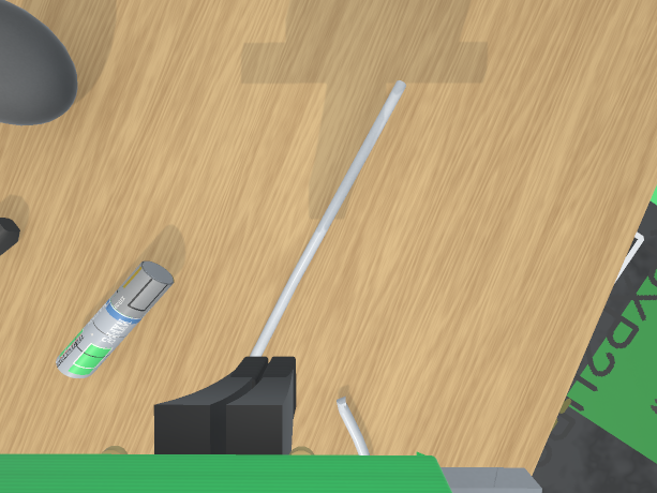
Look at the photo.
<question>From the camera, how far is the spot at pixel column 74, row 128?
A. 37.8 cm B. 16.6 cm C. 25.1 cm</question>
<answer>B</answer>
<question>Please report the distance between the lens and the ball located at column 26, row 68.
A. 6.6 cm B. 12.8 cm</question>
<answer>B</answer>
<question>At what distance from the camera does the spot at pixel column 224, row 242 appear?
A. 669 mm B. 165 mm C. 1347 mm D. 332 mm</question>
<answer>B</answer>
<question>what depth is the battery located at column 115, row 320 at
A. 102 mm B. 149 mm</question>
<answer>B</answer>
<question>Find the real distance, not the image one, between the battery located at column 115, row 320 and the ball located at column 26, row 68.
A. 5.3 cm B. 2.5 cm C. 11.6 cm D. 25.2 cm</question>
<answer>C</answer>
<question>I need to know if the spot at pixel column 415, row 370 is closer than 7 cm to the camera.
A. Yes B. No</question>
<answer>B</answer>
